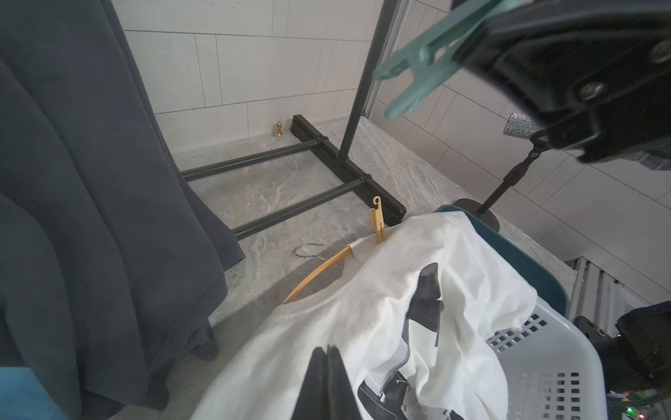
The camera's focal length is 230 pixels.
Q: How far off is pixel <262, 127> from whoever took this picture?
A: around 60.6cm
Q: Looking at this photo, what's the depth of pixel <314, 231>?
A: around 43.3cm
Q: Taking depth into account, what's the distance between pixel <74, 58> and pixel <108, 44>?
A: around 2.8cm
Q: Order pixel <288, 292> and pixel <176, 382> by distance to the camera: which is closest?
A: pixel <176, 382>
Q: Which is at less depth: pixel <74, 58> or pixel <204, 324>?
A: pixel <74, 58>
